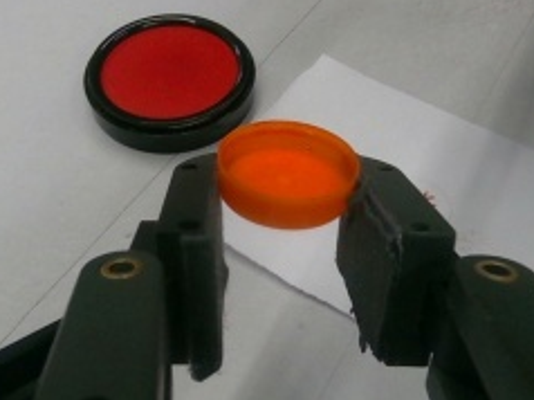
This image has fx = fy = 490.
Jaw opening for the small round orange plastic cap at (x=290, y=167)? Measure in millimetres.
24 mm
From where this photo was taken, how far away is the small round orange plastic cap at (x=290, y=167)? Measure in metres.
0.086 m
